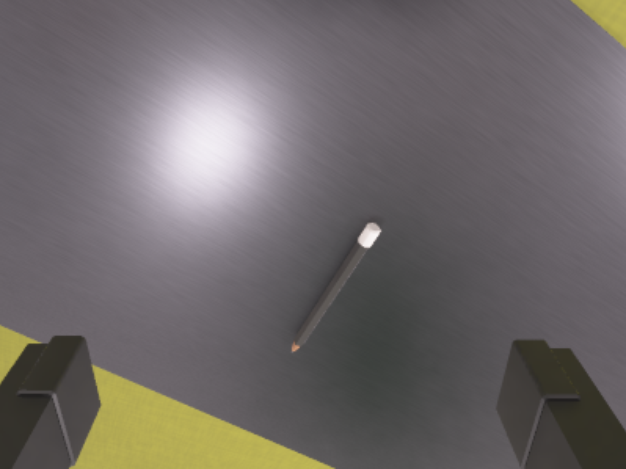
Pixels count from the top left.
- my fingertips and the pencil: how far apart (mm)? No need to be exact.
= 199
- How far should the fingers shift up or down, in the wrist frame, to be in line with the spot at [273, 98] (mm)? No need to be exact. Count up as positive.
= +27
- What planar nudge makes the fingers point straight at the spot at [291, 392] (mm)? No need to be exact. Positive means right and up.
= -8, -245
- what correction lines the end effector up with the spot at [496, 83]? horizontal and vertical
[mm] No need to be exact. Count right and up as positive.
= +93, +38
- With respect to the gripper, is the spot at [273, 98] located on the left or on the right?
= left
